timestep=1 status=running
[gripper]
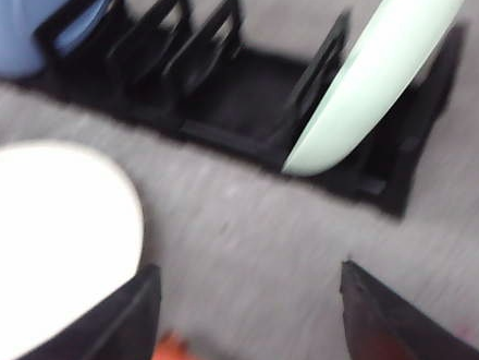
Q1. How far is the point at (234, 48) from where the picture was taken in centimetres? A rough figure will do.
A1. ~43 centimetres

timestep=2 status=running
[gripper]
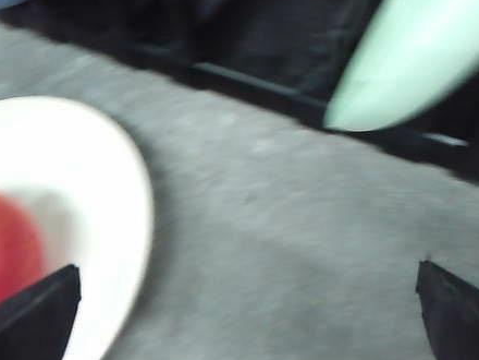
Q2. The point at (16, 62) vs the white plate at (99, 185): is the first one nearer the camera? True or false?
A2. False

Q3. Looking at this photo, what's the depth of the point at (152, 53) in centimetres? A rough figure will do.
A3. ~32 centimetres

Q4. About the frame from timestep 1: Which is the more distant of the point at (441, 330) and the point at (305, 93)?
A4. The point at (305, 93)

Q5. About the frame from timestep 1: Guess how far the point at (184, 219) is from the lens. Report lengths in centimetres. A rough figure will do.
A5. ~36 centimetres

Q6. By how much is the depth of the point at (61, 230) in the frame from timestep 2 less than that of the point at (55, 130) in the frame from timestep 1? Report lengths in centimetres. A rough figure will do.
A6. 13 centimetres

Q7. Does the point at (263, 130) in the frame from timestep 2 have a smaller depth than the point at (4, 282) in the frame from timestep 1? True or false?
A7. True

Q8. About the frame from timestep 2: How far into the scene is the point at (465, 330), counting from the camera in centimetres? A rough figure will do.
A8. ~9 centimetres

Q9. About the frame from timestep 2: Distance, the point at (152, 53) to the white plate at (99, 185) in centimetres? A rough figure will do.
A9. ~9 centimetres

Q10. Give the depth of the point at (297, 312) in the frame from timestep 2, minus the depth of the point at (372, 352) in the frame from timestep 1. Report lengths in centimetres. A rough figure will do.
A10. 15 centimetres

